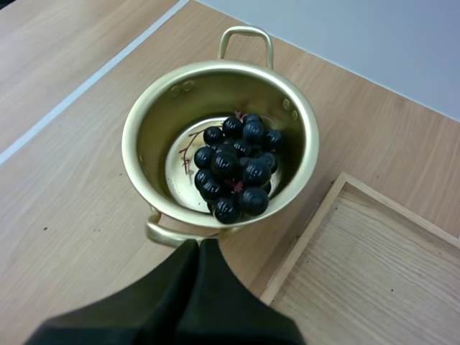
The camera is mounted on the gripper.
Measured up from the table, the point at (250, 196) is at 9 centimeters.
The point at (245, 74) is 6 centimeters above the table.
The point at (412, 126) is 0 centimeters above the table.
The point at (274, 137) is 4 centimeters above the table.
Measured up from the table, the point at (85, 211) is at 0 centimeters.
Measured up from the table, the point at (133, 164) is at 7 centimeters.
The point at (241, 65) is 7 centimeters above the table.
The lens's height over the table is 27 centimeters.
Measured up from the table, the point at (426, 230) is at 2 centimeters.
